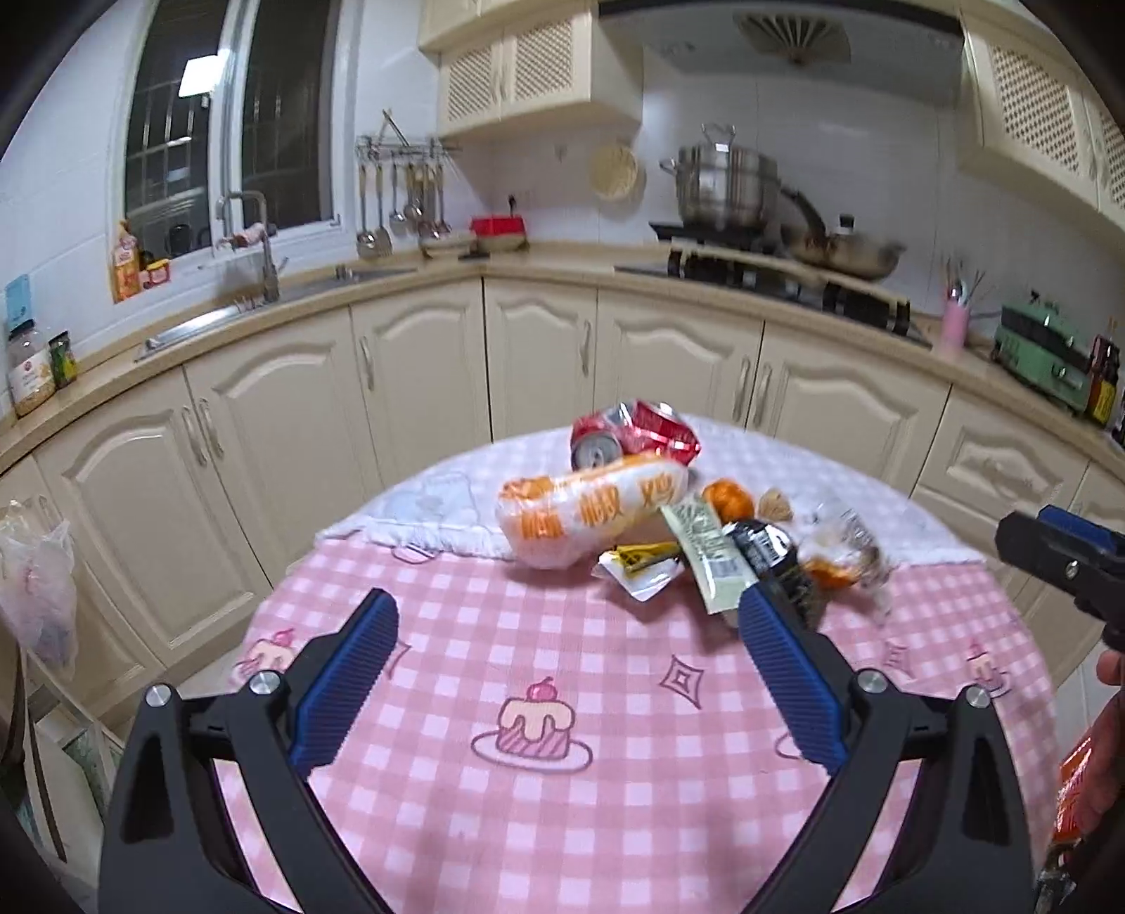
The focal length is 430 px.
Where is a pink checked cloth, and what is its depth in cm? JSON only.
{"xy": [681, 792], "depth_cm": 14.9}
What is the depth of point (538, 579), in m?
0.266
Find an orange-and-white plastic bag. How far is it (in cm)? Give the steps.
Pixel: (556, 522)
Edges: (502, 531), (684, 493)
Size in pixels = √((684 - 502)² + (531 - 493)²) = 186 px
Actual size ≈ 11.4 cm
Distance from the camera = focal length × actual size / size in pixels = 430 × 11.4 / 186 = 26.4 cm
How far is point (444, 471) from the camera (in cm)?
36.9
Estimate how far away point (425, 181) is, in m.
1.411
